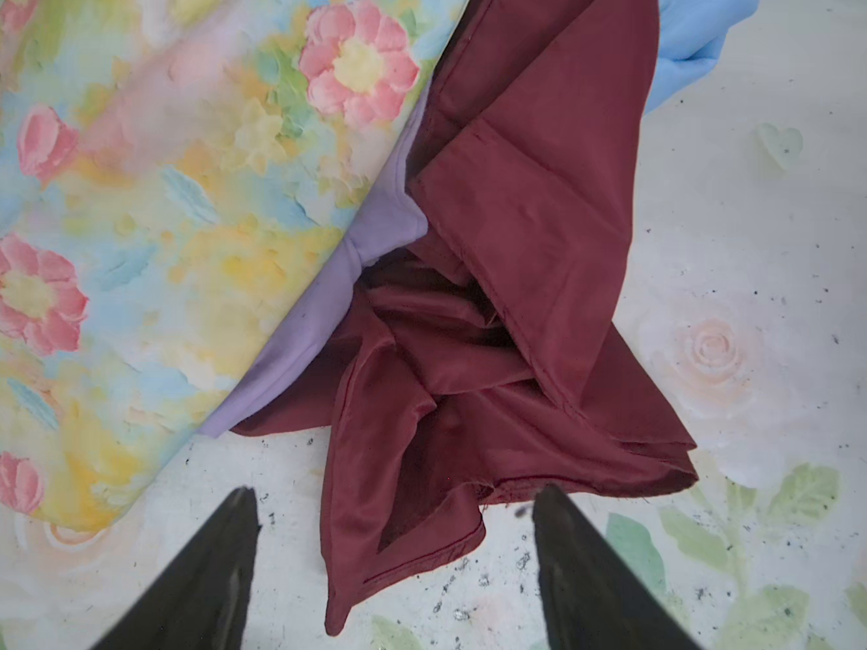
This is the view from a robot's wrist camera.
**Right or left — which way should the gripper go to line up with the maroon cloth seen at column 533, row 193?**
right

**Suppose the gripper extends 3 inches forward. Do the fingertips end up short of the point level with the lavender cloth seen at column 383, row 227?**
Yes.

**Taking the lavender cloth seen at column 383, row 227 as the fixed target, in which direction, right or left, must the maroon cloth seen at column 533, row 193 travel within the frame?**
left

